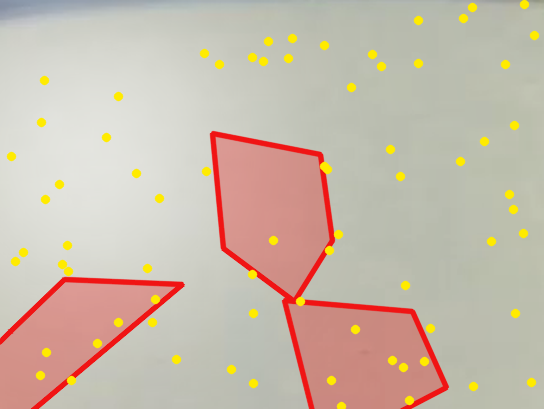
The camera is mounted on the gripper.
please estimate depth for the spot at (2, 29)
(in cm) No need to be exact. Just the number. 17
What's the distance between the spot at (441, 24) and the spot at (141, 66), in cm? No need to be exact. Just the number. 9
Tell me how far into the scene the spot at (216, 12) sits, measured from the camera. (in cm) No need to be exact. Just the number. 18
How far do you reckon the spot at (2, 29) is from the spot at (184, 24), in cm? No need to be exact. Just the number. 6
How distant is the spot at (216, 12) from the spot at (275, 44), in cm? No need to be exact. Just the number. 3
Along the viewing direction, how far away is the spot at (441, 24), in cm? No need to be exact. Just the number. 17
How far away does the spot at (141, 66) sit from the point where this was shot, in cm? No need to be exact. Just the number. 16
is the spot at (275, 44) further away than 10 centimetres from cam Yes.
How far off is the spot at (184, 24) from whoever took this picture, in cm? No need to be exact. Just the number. 17
